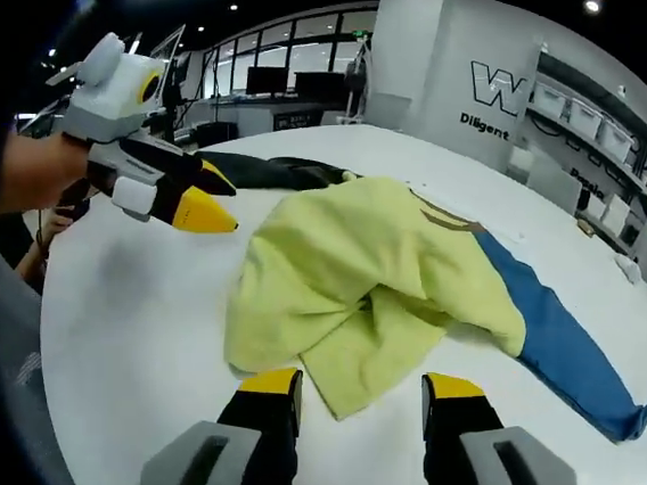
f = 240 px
Weighing point (432, 319) against point (182, 384) for camera distance, the nearer is point (182, 384).
The z-distance from the camera to point (373, 60) is 195 cm.
Taking point (399, 409) as the reference, point (237, 118) is farther away by 198 cm.
By my estimate, point (186, 296) is 17 cm from the camera.
Measured from the camera, point (499, 322) is 15 cm away.
Point (237, 118) and point (432, 319) sit about 252 cm from each other.
